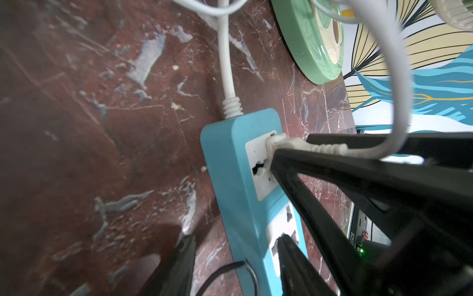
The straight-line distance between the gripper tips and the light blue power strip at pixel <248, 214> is 1.7 centimetres.
